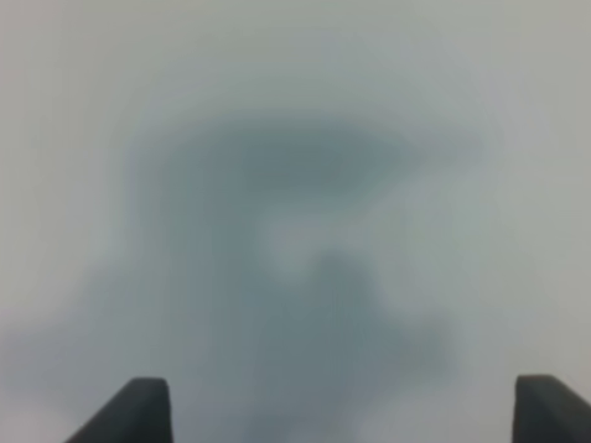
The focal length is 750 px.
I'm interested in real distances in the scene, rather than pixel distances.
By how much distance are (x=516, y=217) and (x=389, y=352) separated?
8.7 centimetres

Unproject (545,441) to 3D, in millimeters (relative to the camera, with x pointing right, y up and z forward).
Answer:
(35, -30, 104)

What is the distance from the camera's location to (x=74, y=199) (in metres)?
0.35

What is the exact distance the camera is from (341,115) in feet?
1.18

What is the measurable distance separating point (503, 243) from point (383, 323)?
0.222ft

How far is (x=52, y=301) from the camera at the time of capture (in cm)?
33.8

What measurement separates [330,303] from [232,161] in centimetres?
8.1

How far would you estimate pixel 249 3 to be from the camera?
37.0 cm

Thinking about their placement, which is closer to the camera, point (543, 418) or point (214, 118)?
point (543, 418)

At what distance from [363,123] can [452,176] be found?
49 millimetres

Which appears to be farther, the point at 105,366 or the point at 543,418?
the point at 105,366

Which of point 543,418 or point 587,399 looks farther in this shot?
point 587,399

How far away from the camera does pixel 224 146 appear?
1.165 ft

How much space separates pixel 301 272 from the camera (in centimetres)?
34.1

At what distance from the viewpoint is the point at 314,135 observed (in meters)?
0.36

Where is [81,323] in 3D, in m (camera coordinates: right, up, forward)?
(-0.094, -0.045, 0.335)

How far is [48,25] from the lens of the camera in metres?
0.37

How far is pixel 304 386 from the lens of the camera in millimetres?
328

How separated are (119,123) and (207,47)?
0.06 m

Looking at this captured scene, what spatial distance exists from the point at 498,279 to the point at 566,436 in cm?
25.1

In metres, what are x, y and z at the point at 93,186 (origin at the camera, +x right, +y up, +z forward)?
(-0.093, 0.016, 0.351)
